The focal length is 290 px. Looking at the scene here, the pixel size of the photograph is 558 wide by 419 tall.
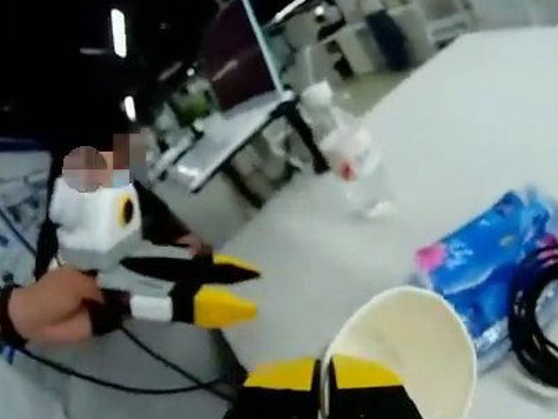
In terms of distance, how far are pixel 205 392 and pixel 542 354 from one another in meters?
0.319

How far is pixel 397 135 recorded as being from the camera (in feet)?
1.588

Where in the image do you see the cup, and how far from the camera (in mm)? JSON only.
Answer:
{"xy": [408, 346], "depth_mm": 117}

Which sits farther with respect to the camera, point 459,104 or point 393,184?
point 459,104

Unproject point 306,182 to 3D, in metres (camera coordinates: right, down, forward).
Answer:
(0.051, -0.051, 0.547)

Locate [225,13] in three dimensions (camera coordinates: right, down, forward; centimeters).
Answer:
(-12.6, -41.8, 51.5)

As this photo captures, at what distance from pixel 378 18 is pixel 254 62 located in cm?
306.8

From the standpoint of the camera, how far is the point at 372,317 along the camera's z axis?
0.113 metres

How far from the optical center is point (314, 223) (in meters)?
0.426

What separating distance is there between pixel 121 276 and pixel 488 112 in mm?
540

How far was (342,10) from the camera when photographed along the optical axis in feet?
11.546

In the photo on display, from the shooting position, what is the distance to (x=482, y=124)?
0.359m

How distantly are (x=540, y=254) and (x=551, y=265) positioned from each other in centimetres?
1.3

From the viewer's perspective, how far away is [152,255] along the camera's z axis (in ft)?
0.844

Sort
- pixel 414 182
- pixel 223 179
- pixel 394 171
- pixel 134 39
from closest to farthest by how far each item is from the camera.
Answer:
pixel 414 182, pixel 394 171, pixel 223 179, pixel 134 39

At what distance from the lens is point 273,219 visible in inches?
20.24

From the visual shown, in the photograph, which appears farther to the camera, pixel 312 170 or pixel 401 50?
pixel 401 50

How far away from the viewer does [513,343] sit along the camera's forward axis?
13.5 cm
